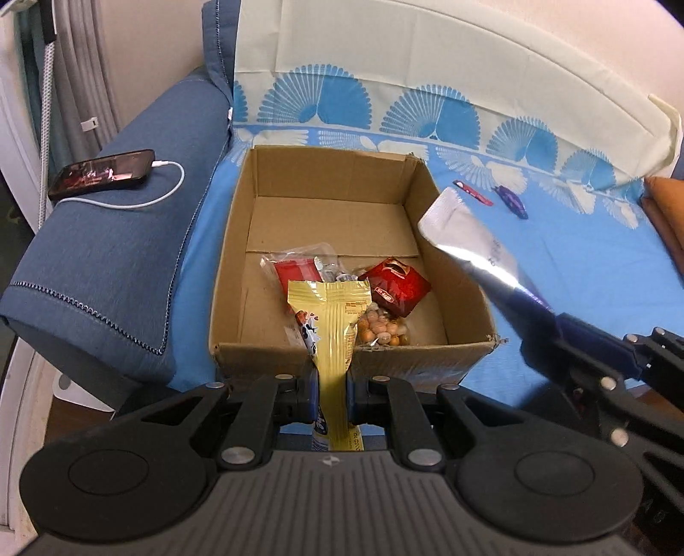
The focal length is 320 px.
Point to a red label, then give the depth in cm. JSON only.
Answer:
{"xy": [295, 267], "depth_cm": 40.6}

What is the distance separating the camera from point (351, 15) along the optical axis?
1.714ft

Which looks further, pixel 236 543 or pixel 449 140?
pixel 449 140

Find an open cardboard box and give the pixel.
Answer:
(432, 188)

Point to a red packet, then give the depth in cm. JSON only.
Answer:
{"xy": [396, 289], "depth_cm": 41.3}

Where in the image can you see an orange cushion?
[667, 201]

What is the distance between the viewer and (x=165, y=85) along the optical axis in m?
0.762

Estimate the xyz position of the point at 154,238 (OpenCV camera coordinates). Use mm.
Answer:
(-225, -59, 350)

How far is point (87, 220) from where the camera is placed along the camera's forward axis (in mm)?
289

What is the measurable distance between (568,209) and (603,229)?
138mm

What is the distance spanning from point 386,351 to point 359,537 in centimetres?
23.8

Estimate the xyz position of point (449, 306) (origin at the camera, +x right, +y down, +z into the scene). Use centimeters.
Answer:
(15.2, 2.8, 40.0)

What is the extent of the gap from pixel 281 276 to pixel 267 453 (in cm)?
34.8

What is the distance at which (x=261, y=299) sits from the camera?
1.333 ft

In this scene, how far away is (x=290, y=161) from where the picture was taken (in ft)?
1.577

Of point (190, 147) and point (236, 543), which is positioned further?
point (190, 147)

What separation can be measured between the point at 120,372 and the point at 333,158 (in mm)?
429

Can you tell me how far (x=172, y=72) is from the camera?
73.2cm

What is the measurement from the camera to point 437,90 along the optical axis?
2.128ft

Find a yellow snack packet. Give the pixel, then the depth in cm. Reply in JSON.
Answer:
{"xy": [331, 317], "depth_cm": 13.8}

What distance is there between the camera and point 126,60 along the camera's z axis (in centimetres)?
65.4

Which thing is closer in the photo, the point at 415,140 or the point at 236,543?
the point at 236,543

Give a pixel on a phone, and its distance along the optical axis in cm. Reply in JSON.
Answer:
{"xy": [103, 173], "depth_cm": 32.3}
